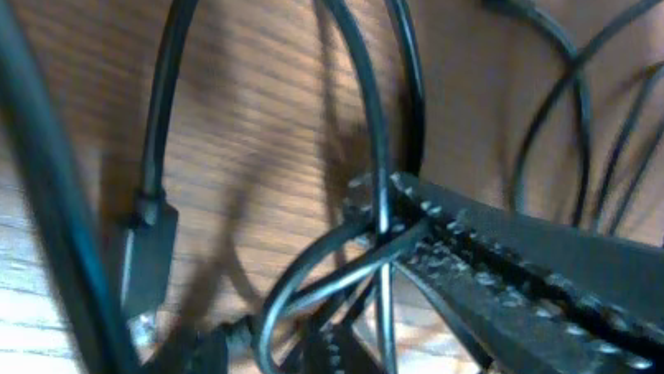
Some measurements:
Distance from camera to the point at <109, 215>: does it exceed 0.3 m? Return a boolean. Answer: False
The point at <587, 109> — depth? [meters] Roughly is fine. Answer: About 0.25 m.
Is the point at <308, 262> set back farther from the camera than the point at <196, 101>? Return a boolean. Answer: True
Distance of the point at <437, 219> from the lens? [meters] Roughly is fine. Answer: About 0.14 m.
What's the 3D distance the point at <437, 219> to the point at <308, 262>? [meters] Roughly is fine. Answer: About 0.04 m.
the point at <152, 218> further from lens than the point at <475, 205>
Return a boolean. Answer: False
